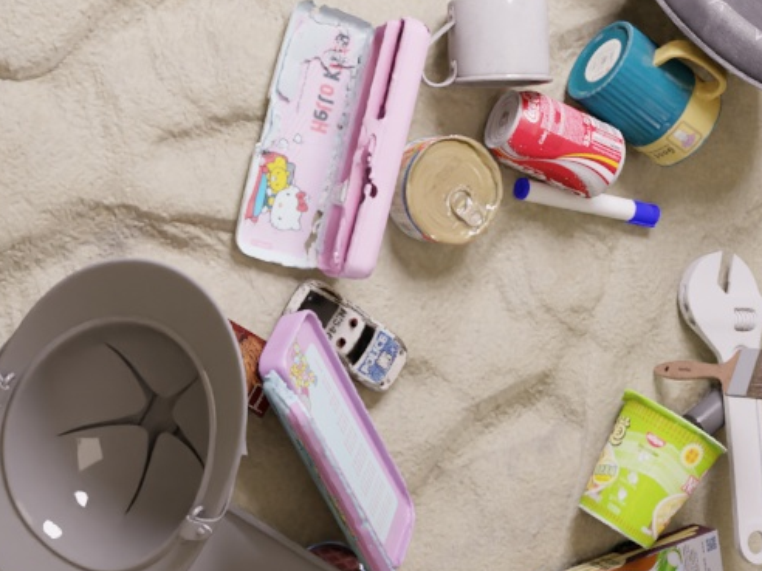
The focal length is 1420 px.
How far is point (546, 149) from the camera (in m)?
1.13
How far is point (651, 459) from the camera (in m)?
1.16
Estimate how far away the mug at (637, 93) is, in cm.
118.7
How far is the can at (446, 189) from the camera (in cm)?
112.5
